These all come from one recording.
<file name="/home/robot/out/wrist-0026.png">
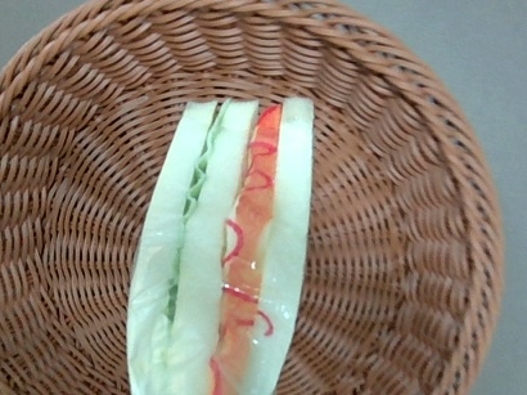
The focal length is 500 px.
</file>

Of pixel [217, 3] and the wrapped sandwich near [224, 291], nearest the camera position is the wrapped sandwich near [224, 291].
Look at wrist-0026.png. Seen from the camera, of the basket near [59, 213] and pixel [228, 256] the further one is the basket near [59, 213].
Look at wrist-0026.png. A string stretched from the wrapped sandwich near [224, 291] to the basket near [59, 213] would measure 19.9 cm.
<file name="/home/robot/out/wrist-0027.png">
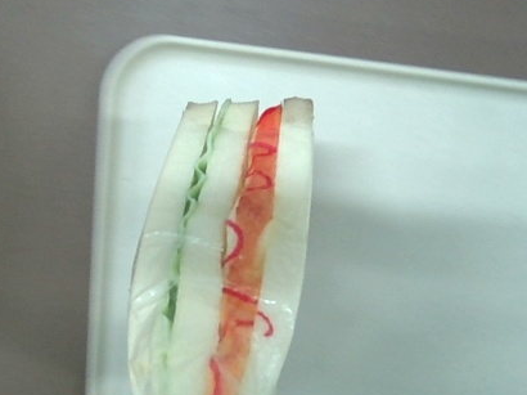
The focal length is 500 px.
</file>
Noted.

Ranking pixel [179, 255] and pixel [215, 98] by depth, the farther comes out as pixel [215, 98].
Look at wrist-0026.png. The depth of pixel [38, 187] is 29.0 cm.
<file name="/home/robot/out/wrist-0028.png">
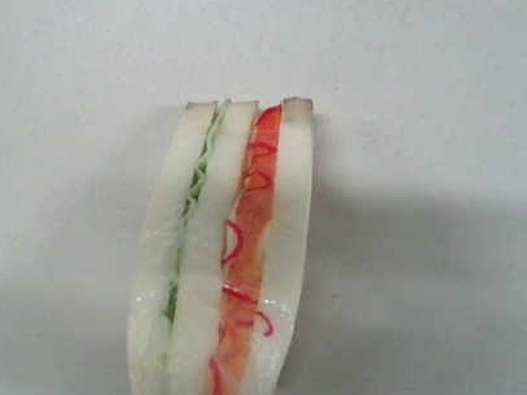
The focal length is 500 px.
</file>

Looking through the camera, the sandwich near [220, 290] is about 13.4 cm away.
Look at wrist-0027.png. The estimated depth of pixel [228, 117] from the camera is 18.2 cm.
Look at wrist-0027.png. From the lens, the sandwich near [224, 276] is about 13.8 cm away.
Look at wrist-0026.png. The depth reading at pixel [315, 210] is 28.2 cm.
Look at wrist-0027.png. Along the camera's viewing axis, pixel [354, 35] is 26.5 cm out.
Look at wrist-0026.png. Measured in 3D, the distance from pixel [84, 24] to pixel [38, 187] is 10.3 cm.
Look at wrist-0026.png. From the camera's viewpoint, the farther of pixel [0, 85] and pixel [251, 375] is pixel [0, 85].
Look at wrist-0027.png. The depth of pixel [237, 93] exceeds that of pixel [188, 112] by 8.1 cm.
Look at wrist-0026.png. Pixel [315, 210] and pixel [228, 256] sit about 14.7 cm from each other.
